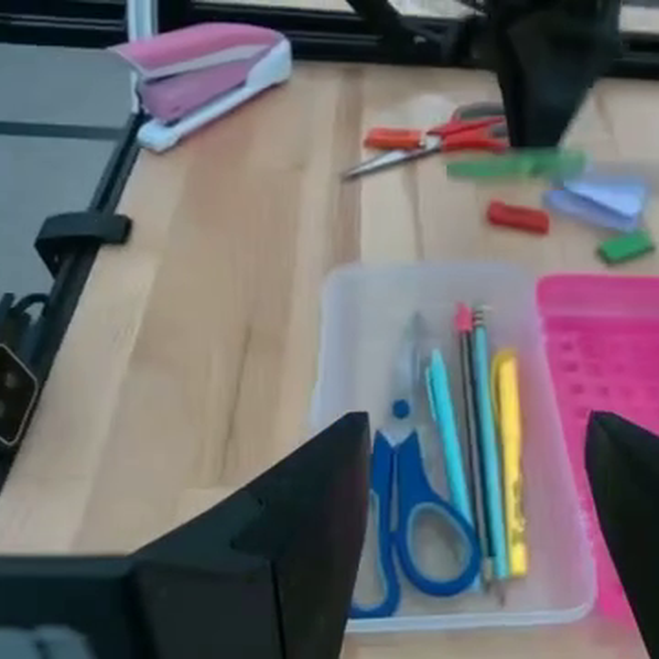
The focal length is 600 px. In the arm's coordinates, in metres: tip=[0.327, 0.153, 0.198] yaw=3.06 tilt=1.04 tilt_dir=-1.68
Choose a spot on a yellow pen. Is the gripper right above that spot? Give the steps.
Yellow pen: at (504, 367)
Where the gripper would land: below the image
Offset right in the image ~ 0.051 m
Offset up in the image ~ 0.158 m
Image right, in the arm's axes = (cos(yaw), sin(yaw)) = (cos(3.06), sin(3.06)) = (-0.997, 0.082)
Image up, in the arm's axes = (-sin(yaw), cos(yaw)) = (-0.082, -0.997)
Move = offset right * image right + offset up * image up = 0.051 * (-0.997, 0.082) + 0.158 * (-0.082, -0.997) = (-0.064, -0.153) m
New position = tip + move = (0.327, 0.153) + (-0.064, -0.153) = (0.263, 0.000) m
Length of the move = sqrt((-0.064)**2 + (-0.153)**2) = 0.166 m
Lined up (within 0.02 m)? 0.166 >= 0.02, so no
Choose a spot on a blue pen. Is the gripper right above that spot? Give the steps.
Blue pen: at (496, 531)
Where the gripper would land: below the image
Offset right in the image ~ 0.039 m
Offset up in the image ~ 0.057 m
Image right, in the arm's axes = (cos(yaw), sin(yaw)) = (cos(3.06), sin(3.06)) = (-0.997, 0.082)
Image up, in the arm's axes = (-sin(yaw), cos(yaw)) = (-0.082, -0.997)
Move = offset right * image right + offset up * image up = 0.039 * (-0.997, 0.082) + 0.057 * (-0.082, -0.997) = (-0.044, -0.054) m
New position = tip + move = (0.327, 0.153) + (-0.044, -0.054) = (0.283, 0.099) m
Length of the move = sqrt((-0.044)**2 + (-0.054)**2) = 0.070 m
Lined up (within 0.02 m)? 0.070 >= 0.02, so no
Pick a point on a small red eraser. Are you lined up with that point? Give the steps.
Small red eraser: at (509, 216)
Where the gripper would land: below the image
Offset right in the image ~ 0.071 m
Offset up in the image ~ 0.311 m
Image right, in the arm's axes = (cos(yaw), sin(yaw)) = (cos(3.06), sin(3.06)) = (-0.997, 0.082)
Image up, in the arm's axes = (-sin(yaw), cos(yaw)) = (-0.082, -0.997)
Move = offset right * image right + offset up * image up = 0.071 * (-0.997, 0.082) + 0.311 * (-0.082, -0.997) = (-0.096, -0.304) m
New position = tip + move = (0.327, 0.153) + (-0.096, -0.304) = (0.231, -0.151) m
Length of the move = sqrt((-0.096)**2 + (-0.304)**2) = 0.319 m
Lined up (within 0.02 m)? 0.319 >= 0.02, so no
